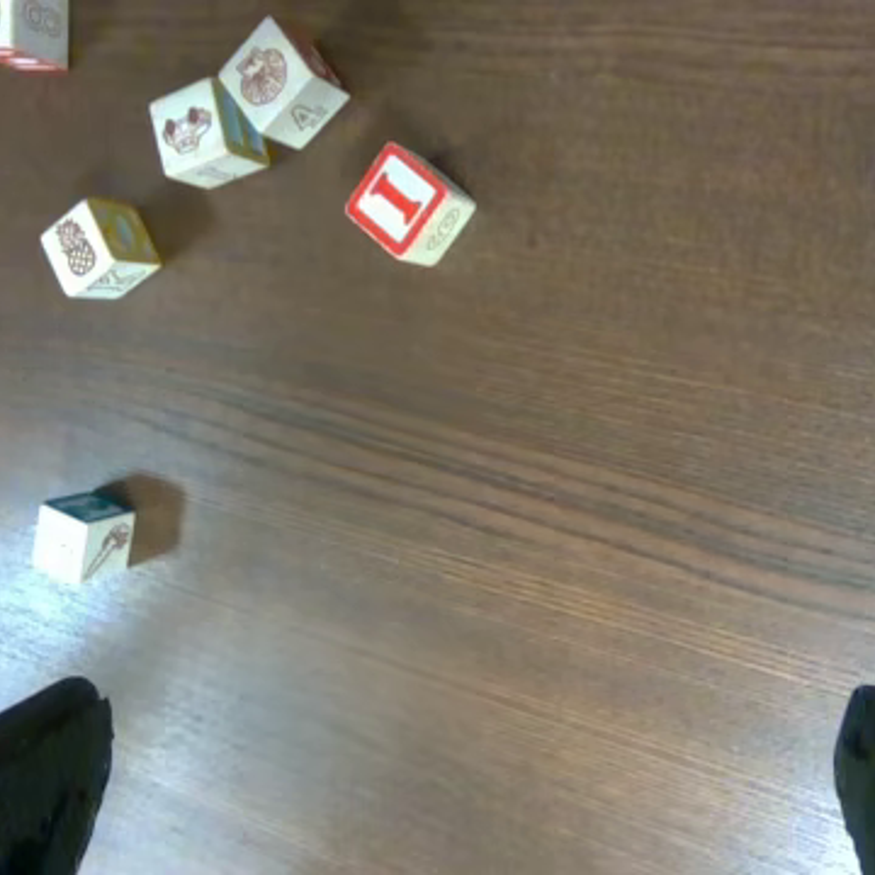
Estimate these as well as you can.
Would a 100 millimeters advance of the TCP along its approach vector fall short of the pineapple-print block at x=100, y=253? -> Yes
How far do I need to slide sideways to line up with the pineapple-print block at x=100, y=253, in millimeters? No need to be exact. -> left 155
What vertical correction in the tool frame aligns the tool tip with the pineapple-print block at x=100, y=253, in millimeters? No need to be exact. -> up 4
